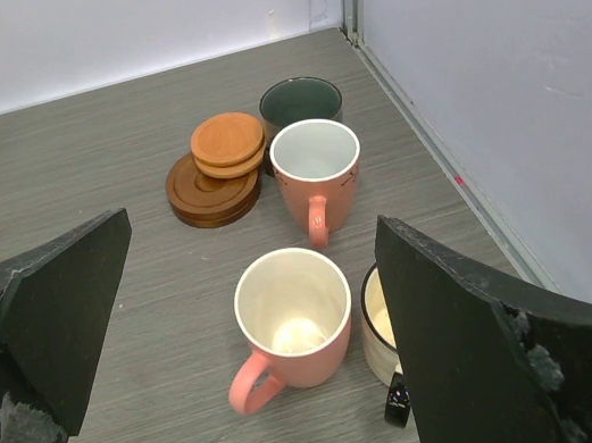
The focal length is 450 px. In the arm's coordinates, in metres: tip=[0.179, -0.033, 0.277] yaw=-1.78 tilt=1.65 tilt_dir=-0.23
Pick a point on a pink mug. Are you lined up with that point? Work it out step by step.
Pink mug: pixel (292, 294)
Spot straight below the gripper: (316, 437)
Gap right in the image ≈ -0.007 m
Gap up in the image ≈ 0.091 m
Image right, in the arm's axes = (cos(yaw), sin(yaw)) = (cos(-1.78), sin(-1.78)) = (-0.208, -0.978)
Image up, in the arm's axes = (-sin(yaw), cos(yaw)) = (0.978, -0.208)
Move = gap right × image right + gap up × image up = -0.007 × (-0.208, -0.978) + 0.091 × (0.978, -0.208) = (0.090, -0.012) m
Target = tip + move = (0.179, -0.033) + (0.090, -0.012) = (0.269, -0.045) m
Distance to move = √(0.090² + (-0.012)²) = 0.091 m
Lined up (within 0.02 m)? 0.091 ≥ 0.02, so no
